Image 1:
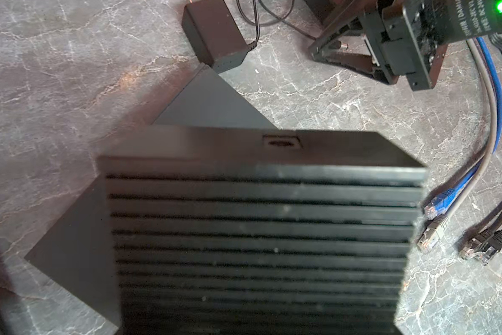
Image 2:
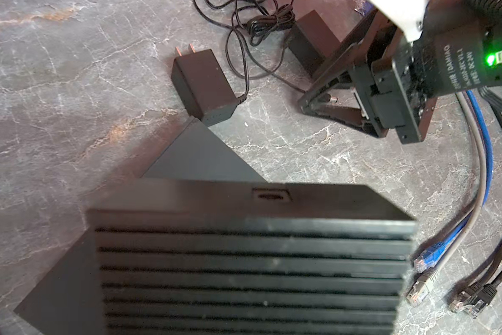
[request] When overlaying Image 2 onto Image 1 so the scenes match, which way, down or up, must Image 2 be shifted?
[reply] up
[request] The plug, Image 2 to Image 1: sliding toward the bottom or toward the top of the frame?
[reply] toward the top
